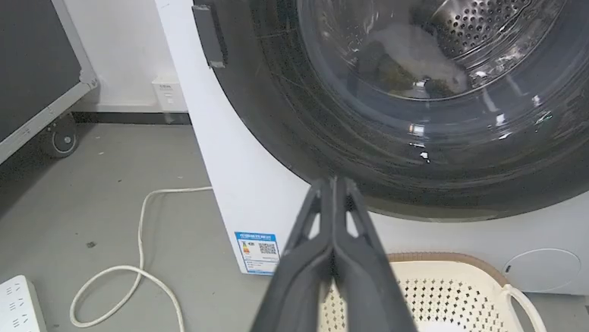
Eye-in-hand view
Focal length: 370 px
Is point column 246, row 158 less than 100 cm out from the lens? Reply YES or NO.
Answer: YES
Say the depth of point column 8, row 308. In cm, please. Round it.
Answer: 71
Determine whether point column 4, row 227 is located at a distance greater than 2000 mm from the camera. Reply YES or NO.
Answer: NO
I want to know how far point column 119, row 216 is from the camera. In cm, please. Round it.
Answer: 92
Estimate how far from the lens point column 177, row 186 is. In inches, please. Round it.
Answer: 38
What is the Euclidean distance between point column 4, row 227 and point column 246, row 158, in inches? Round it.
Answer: 31
